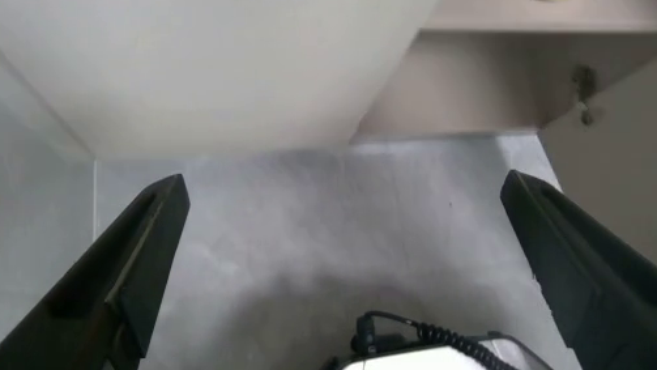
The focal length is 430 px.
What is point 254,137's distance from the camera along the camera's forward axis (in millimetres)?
657

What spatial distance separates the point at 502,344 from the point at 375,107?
418 millimetres

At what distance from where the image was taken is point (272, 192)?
0.799 meters

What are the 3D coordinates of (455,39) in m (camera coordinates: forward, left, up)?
(0.814, -0.236, 0.271)

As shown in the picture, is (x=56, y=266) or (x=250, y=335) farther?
(x=250, y=335)

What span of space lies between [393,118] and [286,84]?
11.46 inches

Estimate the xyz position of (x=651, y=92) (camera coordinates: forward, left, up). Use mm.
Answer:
(604, -449, 129)

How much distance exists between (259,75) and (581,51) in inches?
21.88

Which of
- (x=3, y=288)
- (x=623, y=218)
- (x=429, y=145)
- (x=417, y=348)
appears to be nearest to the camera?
(x=3, y=288)

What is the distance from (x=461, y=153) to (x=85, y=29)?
731 millimetres

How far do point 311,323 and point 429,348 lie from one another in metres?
0.272

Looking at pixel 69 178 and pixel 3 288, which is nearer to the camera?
pixel 3 288

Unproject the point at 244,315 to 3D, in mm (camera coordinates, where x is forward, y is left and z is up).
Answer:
(731, 147, -229)

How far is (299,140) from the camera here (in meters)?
0.695

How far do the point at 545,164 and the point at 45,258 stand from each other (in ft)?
3.061

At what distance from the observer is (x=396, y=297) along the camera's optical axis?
788mm

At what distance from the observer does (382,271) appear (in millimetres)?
797

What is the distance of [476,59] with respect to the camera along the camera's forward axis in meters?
0.812

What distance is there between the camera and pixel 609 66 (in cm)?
67.1

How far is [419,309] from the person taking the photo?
79.0 cm

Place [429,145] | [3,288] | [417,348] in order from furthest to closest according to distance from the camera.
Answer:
[429,145] → [417,348] → [3,288]

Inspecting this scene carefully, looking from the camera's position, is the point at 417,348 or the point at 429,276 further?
the point at 429,276

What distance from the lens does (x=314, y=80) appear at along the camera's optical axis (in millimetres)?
513
